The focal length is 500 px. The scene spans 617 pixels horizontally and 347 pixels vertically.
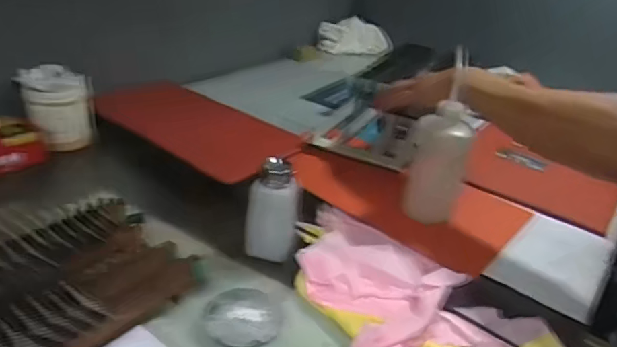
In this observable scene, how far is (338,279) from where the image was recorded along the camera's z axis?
0.590 m

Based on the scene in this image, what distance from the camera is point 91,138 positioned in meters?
0.885

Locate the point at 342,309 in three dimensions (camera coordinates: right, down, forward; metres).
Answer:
(0.039, 0.152, 0.559)

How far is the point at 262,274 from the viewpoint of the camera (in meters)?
0.615

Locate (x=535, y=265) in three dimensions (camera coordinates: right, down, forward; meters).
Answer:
(0.292, 0.118, 0.638)

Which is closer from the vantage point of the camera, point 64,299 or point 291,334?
point 64,299

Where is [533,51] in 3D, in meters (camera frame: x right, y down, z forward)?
(0.597, -0.324, 1.320)

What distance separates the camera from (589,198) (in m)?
0.922

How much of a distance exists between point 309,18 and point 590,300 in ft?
3.995

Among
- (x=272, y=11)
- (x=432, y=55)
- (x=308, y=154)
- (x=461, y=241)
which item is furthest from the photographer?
(x=272, y=11)

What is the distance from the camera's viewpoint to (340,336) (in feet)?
1.732

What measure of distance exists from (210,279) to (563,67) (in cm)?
108.5

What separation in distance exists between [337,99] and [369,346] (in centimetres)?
70.2

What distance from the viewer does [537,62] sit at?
4.379ft

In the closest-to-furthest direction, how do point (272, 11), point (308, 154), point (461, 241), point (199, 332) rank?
1. point (199, 332)
2. point (461, 241)
3. point (308, 154)
4. point (272, 11)

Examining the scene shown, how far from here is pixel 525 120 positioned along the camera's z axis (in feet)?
2.026

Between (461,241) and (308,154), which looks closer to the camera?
(461,241)

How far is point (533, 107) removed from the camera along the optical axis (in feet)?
1.977

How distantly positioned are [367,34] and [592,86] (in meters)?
0.625

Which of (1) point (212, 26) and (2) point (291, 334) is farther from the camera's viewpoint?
(1) point (212, 26)

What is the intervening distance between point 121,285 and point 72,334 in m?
0.070

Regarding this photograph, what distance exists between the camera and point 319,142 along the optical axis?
0.853 metres

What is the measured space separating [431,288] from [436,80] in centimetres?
32.8
